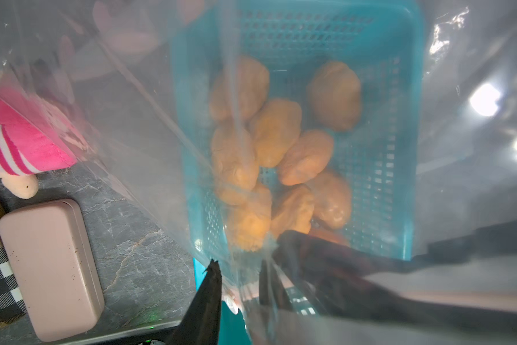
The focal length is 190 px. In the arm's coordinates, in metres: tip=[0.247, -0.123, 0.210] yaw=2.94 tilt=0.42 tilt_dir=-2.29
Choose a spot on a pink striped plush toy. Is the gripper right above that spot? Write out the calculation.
Pink striped plush toy: pixel (33, 154)
Going straight down, the gripper lands at: (211, 187)
Gap right in the picture ≈ -0.182 m
Gap up in the picture ≈ 0.052 m
Picture right, in the arm's axes = (cos(yaw), sin(yaw)) = (cos(2.94), sin(2.94)) = (-0.980, 0.200)
Picture up, in the arm's axes = (-sin(yaw), cos(yaw)) = (-0.200, -0.980)
Move = gap right × picture right + gap up × picture up = -0.182 × (-0.980, 0.200) + 0.052 × (-0.200, -0.980) = (0.168, -0.087) m
Goal = tip + move = (0.247, -0.123) + (0.168, -0.087) = (0.415, -0.210) m
Distance to move = √(0.168² + (-0.087)²) = 0.189 m
Lined up (within 0.02 m)? 0.189 ≥ 0.02, so no
